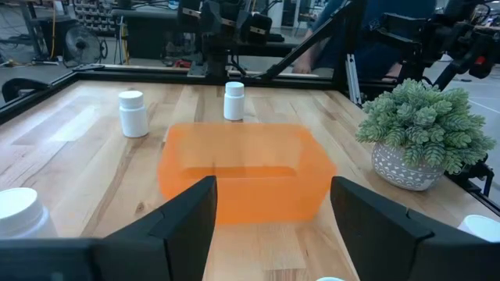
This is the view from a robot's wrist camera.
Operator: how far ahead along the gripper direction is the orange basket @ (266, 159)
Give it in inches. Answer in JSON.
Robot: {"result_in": 9.8}
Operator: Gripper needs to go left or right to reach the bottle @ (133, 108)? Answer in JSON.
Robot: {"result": "left"}
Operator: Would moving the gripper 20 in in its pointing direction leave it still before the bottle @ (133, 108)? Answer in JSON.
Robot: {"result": false}
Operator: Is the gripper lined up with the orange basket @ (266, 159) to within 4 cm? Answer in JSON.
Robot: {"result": false}
